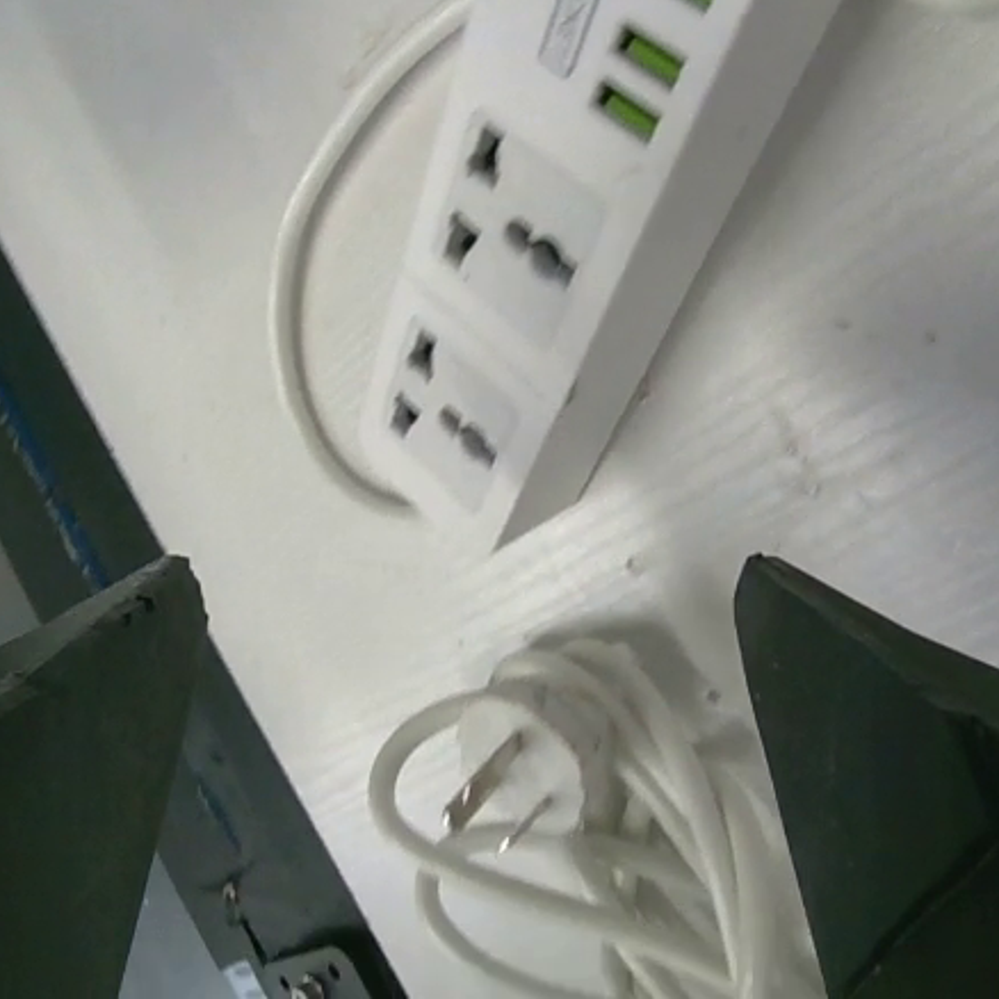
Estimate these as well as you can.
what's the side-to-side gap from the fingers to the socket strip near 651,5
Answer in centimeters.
right 2.7 centimetres
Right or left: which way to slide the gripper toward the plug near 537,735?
right
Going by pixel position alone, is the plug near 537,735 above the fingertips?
no
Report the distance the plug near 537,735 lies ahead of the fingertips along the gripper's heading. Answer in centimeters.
0.5 centimetres
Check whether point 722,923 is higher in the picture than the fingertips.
no
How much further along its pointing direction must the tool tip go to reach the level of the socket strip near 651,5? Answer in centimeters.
6.5 centimetres
